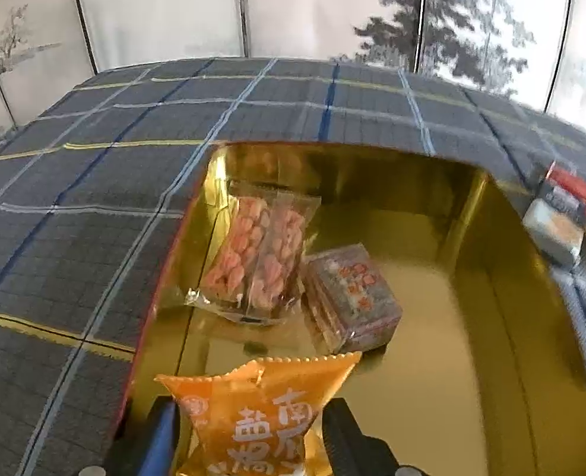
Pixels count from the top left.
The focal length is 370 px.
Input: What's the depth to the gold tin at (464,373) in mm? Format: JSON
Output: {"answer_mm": 168}
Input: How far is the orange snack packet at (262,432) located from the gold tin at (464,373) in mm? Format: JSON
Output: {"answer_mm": 121}
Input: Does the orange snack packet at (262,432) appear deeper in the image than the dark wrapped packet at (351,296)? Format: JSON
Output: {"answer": false}
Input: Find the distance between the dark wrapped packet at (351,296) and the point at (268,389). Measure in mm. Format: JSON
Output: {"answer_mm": 78}
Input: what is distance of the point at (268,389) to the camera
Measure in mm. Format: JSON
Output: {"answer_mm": 103}
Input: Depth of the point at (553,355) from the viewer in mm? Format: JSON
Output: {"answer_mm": 136}
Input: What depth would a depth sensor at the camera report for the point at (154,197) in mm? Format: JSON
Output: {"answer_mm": 270}
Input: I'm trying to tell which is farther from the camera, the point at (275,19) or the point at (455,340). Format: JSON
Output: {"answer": "point at (275,19)"}
